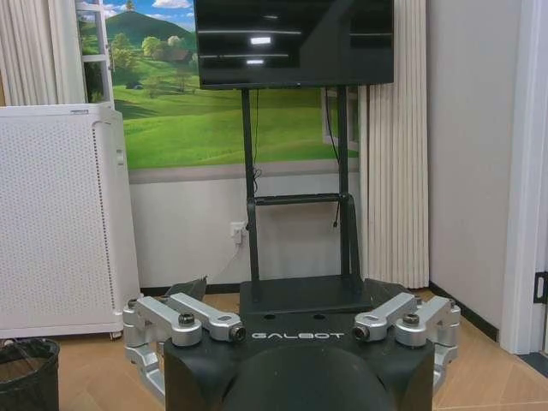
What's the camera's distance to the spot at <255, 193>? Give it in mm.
1946 mm.
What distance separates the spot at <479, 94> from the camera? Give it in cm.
141.1 cm.
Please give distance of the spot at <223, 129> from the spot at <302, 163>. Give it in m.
0.486 m.
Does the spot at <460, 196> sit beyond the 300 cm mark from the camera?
No.
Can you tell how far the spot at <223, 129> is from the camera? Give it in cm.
188.6 cm.
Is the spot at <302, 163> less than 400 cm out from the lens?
Yes.
